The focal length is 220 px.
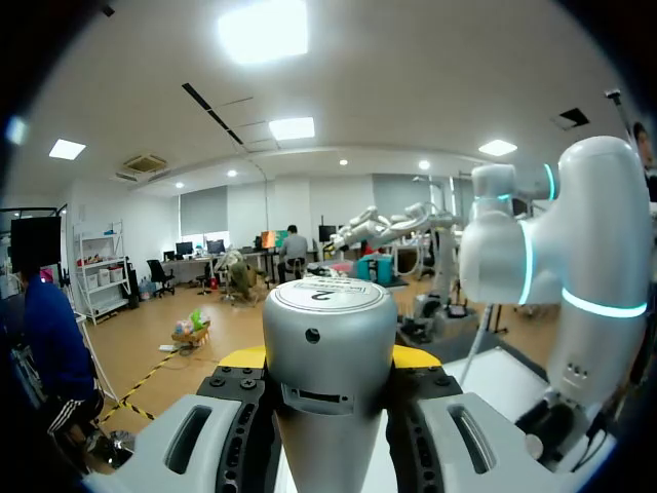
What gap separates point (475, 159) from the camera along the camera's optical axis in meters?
3.620

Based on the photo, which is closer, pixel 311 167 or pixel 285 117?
pixel 285 117

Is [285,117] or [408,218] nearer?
[408,218]

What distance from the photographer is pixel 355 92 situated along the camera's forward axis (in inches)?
75.44

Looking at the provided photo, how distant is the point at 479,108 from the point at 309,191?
3.729 meters

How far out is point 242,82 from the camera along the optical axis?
1462 mm

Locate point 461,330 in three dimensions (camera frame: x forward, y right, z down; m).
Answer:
(1.617, 1.137, 0.677)

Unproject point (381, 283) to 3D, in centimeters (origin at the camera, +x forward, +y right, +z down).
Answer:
(140.5, 31.3, 19.6)

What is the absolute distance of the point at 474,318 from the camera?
5.378 feet

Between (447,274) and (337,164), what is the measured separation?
327.0 centimetres

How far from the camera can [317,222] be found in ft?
15.374

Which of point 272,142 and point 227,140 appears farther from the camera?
point 272,142

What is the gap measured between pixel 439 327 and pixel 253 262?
3920 millimetres

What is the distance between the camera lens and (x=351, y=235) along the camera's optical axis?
1.517m

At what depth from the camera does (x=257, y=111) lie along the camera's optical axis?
2.080 m

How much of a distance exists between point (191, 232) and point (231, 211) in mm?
1211

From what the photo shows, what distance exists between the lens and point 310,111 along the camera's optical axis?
2290 millimetres
